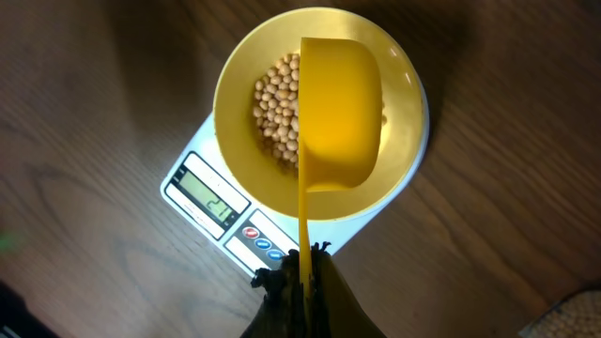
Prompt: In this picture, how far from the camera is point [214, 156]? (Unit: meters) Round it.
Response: 0.25

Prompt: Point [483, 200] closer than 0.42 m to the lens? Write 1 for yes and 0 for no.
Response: 1

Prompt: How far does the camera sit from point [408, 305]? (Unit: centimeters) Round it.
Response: 28

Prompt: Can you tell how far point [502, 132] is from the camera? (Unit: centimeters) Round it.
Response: 23

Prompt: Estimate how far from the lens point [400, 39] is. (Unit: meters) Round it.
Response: 0.23

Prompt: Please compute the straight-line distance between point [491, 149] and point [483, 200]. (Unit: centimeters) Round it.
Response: 4

